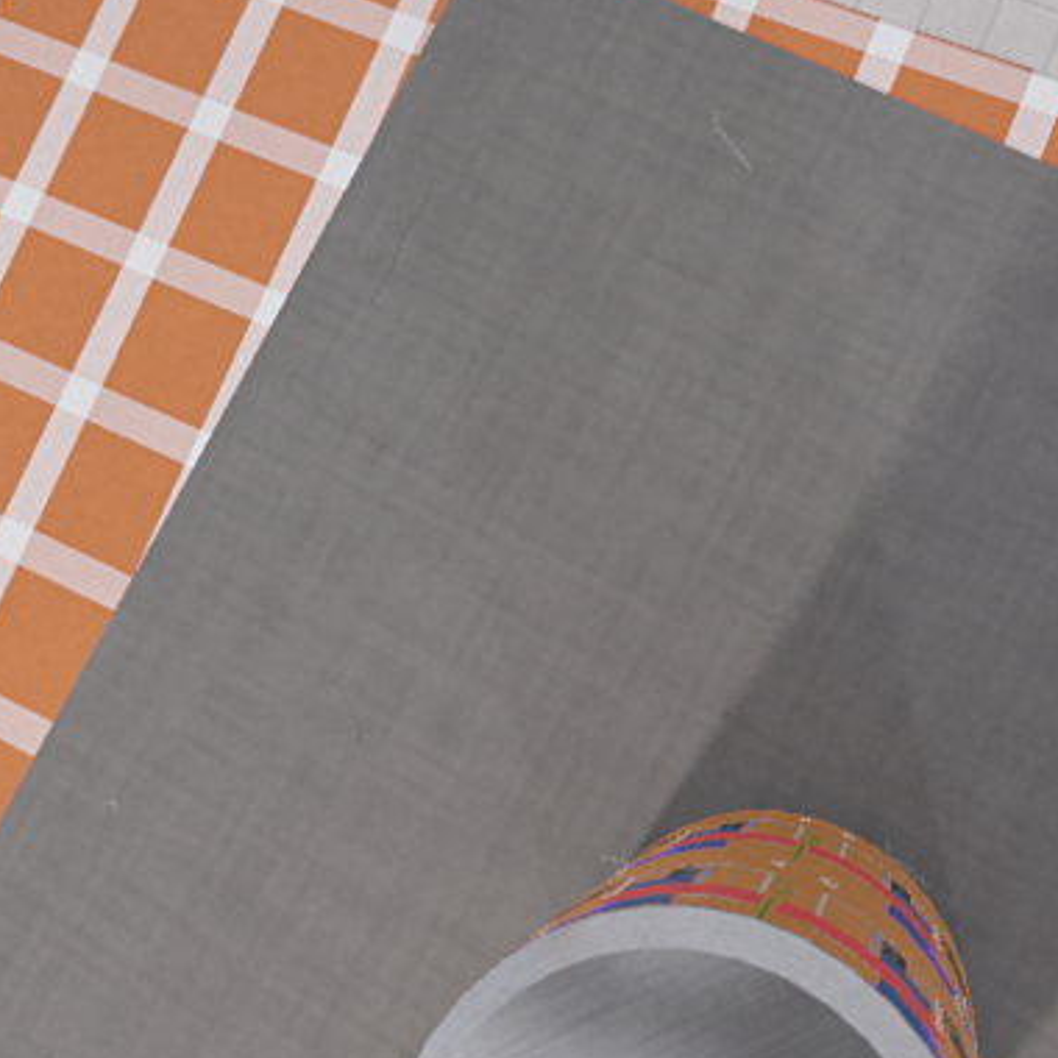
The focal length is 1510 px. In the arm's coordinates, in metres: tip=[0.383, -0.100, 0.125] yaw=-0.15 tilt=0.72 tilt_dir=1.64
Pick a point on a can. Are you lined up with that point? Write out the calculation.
Can: pixel (719, 992)
Where the gripper would land, going straight down: (782, 701)
Offset right in the picture ~ 0.002 m
Offset up in the picture ~ -0.028 m
Picture right, in the arm's axes = (cos(yaw), sin(yaw)) = (cos(-0.15), sin(-0.15)) = (0.989, -0.149)
Picture up, in the arm's axes = (-sin(yaw), cos(yaw)) = (0.149, 0.989)
Move = offset right * picture right + offset up * picture up = 0.002 * (0.989, -0.149) + (-0.028) * (0.149, 0.989) = (-0.002, -0.028) m
New position = tip + move = (0.383, -0.100) + (-0.002, -0.028) = (0.381, -0.128) m
Distance to move = sqrt((-0.002)**2 + (-0.028)**2) = 0.028 m
Lined up (within 0.02 m)? 0.028 >= 0.02, so no
